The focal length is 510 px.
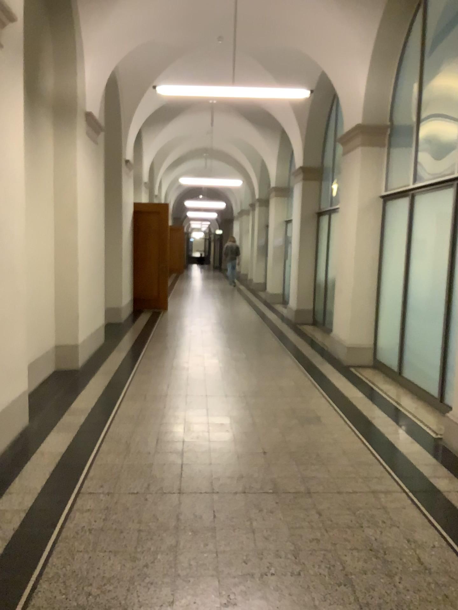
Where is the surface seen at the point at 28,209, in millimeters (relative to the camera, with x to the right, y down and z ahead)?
(-1916, -891, 4887)

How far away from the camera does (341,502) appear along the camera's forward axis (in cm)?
305

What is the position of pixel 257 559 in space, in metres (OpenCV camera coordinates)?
(0.13, 1.25, 2.49)

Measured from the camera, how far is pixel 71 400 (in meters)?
4.72

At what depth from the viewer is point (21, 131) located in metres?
3.73

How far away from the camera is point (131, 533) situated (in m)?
2.67

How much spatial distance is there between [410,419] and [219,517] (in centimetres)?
238

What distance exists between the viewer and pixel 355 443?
396cm

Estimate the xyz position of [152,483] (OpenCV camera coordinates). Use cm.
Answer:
(-49, 113, 322)

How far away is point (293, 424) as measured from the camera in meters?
4.35

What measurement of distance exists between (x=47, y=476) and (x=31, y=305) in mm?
1710

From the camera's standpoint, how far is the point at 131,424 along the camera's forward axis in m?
4.22

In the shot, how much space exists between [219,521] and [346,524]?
27.4 inches

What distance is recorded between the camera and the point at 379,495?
3.15 meters

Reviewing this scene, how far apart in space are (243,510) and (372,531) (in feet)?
2.33

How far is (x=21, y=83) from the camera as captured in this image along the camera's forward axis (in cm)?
372

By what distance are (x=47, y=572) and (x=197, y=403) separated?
255 centimetres
